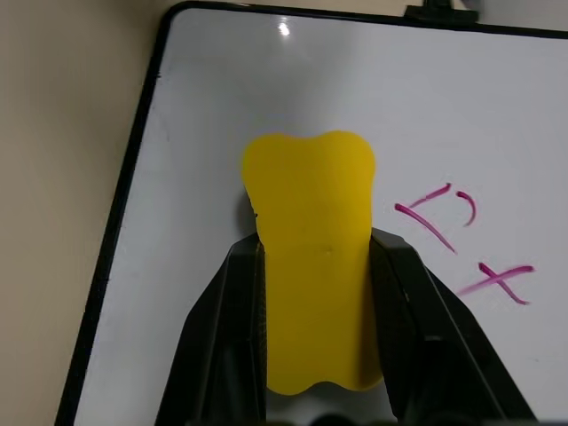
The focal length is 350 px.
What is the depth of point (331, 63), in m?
0.137
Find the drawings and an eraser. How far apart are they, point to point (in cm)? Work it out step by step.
Drawings: pixel (504, 277), depth ≈ 11.0 cm
Eraser: pixel (311, 257), depth ≈ 8.8 cm
Gap across the image ≈ 6.4 cm
Depth gap = 11.0 - 8.8 = 2.2 cm
Total distance = sqrt(gap across the image^2 + depth gap^2) = sqrt(6.4^2 + 2.2^2) = 6.8 cm
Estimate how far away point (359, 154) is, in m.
0.094
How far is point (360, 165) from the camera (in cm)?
9.4
